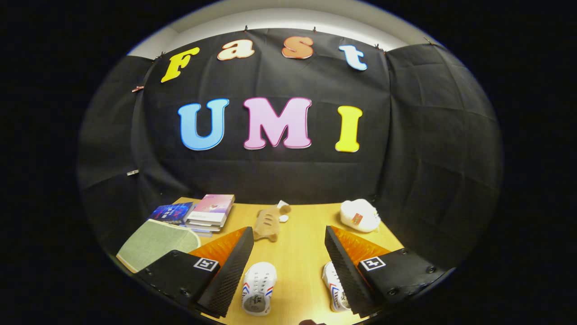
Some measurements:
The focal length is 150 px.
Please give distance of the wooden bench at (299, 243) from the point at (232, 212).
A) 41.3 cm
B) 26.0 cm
A
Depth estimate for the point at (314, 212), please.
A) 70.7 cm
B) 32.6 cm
A
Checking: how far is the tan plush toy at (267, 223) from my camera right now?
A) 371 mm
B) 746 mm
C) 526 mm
C
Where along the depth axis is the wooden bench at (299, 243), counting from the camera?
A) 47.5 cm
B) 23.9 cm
A
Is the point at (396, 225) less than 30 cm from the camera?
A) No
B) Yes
A
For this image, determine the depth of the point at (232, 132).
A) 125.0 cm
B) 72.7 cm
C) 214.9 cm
B
